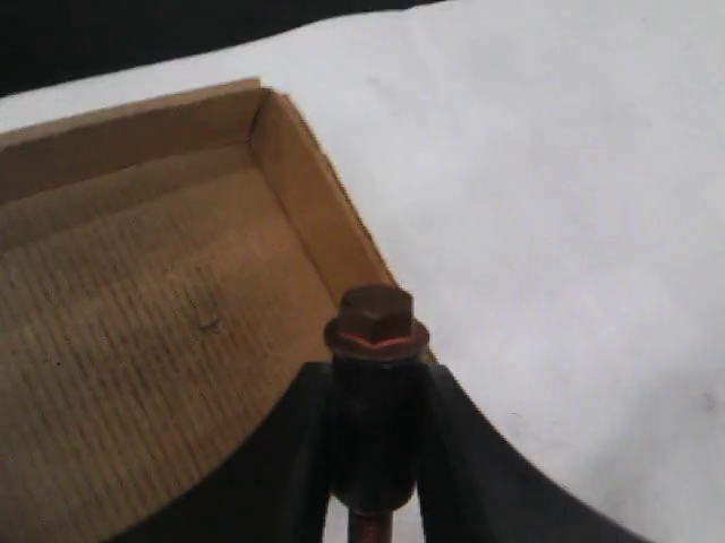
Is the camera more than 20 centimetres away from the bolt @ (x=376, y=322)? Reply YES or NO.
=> NO.
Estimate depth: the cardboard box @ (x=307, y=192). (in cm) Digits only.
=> 25.1
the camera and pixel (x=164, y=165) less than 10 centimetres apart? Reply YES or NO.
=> NO.
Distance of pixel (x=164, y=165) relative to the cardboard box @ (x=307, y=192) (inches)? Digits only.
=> 2.5
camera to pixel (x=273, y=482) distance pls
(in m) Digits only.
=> 0.073
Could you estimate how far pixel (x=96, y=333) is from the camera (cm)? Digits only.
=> 21.4
